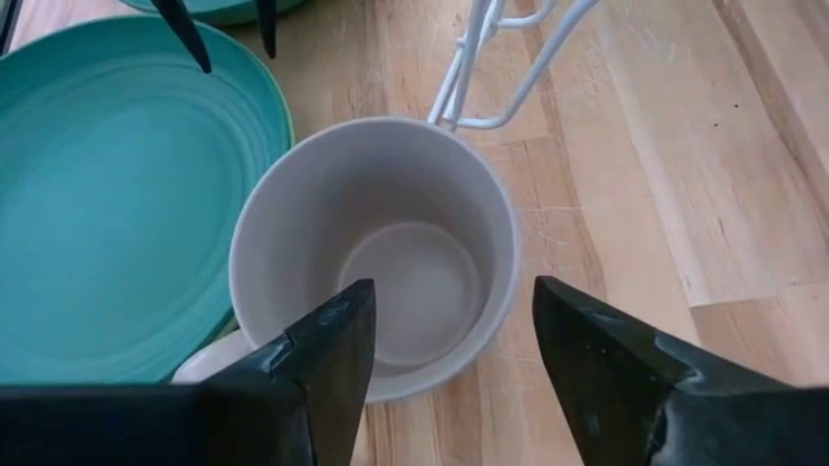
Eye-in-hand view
<question>If this photo were printed on thin paper, held up to a light and viewed from the back, on which side would the light green plate near x=143, y=140 be: right or left? Format: JSON</question>
<answer>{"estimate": "right"}</answer>
<question>Suppose the light green plate near x=143, y=140 and a cup placed at the exact middle of the image trade positions. Which way does the cup travel, right or left? Format: JSON</question>
<answer>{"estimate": "left"}</answer>
